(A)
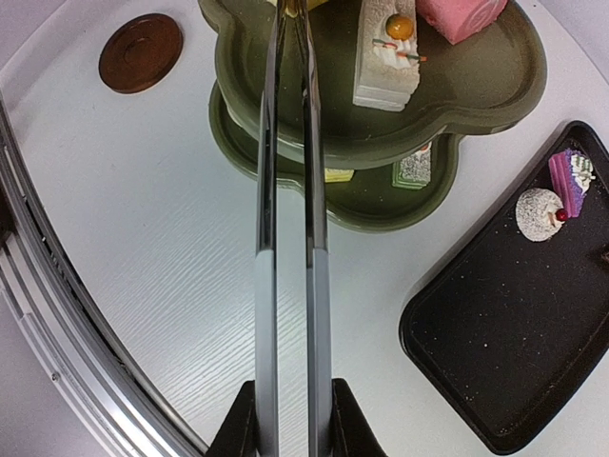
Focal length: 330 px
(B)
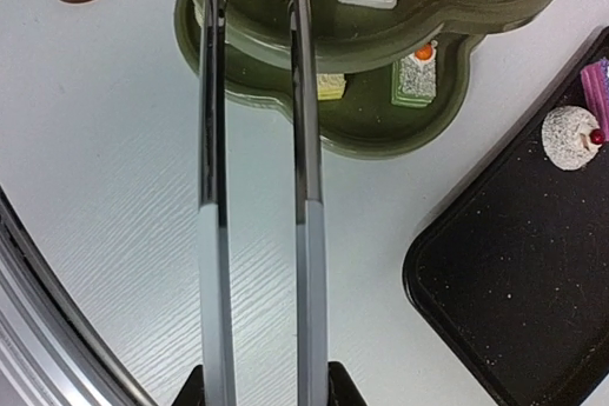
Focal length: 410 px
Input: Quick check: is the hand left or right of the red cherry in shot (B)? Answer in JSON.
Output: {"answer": "left"}
